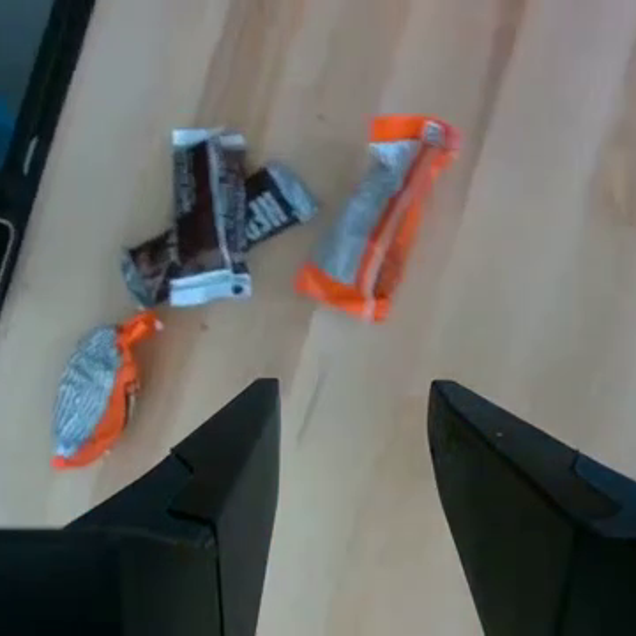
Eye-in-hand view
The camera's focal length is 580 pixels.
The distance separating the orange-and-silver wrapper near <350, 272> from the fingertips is 12.3 cm.
